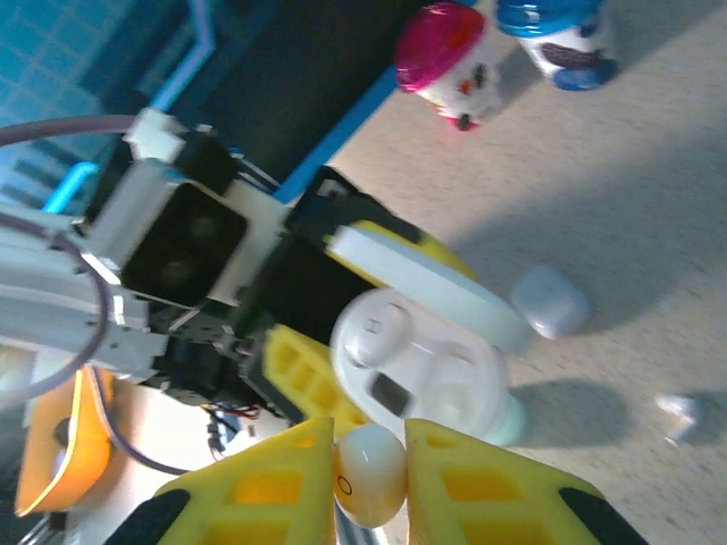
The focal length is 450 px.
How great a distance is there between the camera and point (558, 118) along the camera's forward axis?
431 millimetres

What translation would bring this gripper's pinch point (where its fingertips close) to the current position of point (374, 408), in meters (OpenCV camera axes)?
(0.001, 0.006, 0.044)

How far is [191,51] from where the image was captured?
574 mm

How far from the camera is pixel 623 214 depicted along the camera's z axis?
35.2 centimetres

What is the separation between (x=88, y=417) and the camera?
69.0 cm

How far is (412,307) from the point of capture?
0.14 meters

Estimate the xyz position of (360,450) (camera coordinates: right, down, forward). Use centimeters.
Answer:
(-0.1, 3.3, 8.5)

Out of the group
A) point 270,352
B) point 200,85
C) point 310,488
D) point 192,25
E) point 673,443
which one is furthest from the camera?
point 200,85

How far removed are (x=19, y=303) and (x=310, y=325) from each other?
0.977 ft

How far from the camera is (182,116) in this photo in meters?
0.62

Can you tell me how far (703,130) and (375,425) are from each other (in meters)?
0.39

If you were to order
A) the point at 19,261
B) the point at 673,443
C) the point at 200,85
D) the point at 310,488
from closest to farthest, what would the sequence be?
the point at 310,488 → the point at 673,443 → the point at 19,261 → the point at 200,85

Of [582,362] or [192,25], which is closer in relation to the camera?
[582,362]

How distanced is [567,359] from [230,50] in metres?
0.56

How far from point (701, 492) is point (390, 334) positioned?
24.8 centimetres

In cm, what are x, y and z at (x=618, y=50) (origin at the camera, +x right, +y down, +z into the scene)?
(24.1, -21.6, 41.8)

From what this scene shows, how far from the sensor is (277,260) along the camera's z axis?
186 millimetres

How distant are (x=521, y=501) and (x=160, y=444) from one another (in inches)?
27.04

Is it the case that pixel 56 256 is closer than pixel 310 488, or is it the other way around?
pixel 310 488

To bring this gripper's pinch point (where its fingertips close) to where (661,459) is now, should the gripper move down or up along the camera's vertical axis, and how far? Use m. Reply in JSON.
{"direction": "down", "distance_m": 0.079}

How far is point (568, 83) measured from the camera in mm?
421

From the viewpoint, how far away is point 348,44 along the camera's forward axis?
642 millimetres

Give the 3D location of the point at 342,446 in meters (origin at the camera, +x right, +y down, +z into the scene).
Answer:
(-0.004, 0.034, 0.088)

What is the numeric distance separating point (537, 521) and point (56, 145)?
0.71m

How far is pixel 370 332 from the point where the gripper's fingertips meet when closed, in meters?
0.05

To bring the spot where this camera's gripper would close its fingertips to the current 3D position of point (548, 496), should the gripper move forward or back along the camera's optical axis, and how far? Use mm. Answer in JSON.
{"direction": "back", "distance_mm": 33}
